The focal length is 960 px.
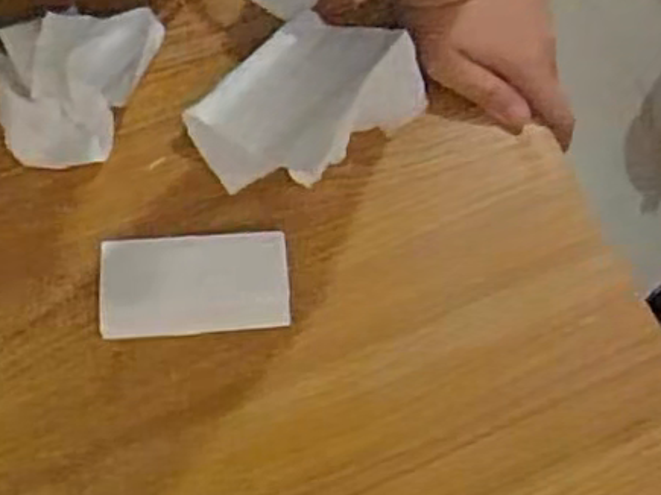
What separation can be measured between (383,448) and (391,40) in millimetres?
219

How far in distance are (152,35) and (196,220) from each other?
110 mm

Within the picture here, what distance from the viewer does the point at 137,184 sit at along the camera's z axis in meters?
0.529

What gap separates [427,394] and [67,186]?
0.227 meters

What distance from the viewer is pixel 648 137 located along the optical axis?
4.776 feet

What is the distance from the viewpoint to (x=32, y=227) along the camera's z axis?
1.692ft

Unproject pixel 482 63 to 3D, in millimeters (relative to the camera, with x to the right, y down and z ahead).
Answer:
(87, -106, 552)

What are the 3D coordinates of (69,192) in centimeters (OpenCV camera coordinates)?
(-14.4, -3.1, 52.5)

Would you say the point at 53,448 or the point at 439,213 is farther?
the point at 439,213

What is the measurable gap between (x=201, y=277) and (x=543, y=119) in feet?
0.691

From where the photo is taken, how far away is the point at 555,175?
537 millimetres

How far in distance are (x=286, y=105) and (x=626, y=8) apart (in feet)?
3.786

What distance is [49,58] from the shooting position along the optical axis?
1.734 ft

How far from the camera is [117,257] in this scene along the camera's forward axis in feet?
1.667

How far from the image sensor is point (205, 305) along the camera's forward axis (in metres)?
0.504

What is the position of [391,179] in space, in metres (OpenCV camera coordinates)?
(0.034, -0.038, 0.537)

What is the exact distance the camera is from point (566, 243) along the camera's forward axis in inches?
20.63

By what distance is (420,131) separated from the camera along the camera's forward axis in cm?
54.4

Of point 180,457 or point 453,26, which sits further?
point 453,26

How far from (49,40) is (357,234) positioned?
0.666ft

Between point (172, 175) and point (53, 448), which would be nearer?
point (53, 448)
